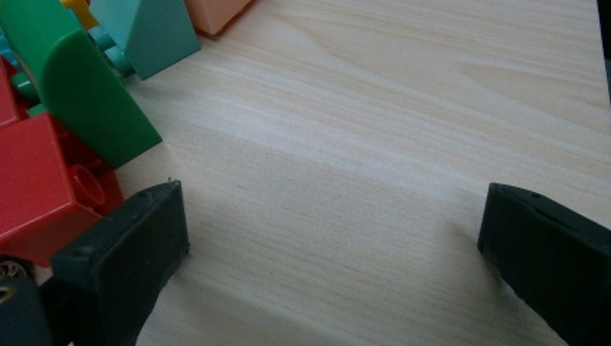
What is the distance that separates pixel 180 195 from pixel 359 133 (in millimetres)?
67

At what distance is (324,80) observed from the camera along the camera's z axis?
13.0 cm

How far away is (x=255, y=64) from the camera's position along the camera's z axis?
0.441 ft

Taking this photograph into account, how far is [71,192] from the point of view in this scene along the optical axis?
0.072m

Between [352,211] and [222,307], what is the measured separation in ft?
0.161

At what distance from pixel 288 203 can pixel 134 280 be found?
0.174 ft

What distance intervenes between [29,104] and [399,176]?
0.381ft

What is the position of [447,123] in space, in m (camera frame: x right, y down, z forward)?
(0.055, -0.019, 0.120)

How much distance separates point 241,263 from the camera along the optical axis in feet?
0.314

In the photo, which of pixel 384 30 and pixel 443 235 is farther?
pixel 384 30

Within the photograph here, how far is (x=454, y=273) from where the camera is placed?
9.4cm

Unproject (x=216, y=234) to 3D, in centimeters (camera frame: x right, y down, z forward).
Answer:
(-2.8, 2.0, 10.0)

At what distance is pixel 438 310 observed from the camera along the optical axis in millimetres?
89

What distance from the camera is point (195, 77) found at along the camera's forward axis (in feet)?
0.430

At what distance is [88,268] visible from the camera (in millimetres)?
50

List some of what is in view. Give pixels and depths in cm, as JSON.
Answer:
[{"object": "red brick", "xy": [33, 188], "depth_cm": 7.2}, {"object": "teal brick", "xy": [147, 28], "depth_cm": 11.6}, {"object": "green brick", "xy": [79, 92], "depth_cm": 8.4}]

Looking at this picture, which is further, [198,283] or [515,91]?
[515,91]

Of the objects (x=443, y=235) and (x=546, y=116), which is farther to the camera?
(x=546, y=116)
